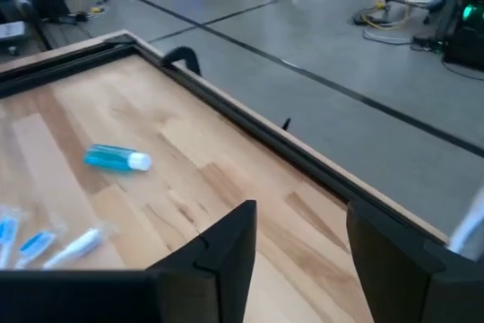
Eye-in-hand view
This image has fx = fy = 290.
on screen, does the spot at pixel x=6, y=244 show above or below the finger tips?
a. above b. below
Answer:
b. below
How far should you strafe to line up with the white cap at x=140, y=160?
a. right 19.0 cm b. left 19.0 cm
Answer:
b. left 19.0 cm
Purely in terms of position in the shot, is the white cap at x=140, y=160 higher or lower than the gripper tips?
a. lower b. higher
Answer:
b. higher
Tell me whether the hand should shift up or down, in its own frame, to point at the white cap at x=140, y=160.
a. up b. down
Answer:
b. down
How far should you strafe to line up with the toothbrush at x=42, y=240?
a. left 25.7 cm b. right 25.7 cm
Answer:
a. left 25.7 cm
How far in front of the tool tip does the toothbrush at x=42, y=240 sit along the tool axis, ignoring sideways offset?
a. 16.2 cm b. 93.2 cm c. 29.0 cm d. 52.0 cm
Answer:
a. 16.2 cm
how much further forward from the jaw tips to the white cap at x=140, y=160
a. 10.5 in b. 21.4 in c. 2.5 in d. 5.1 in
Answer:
a. 10.5 in
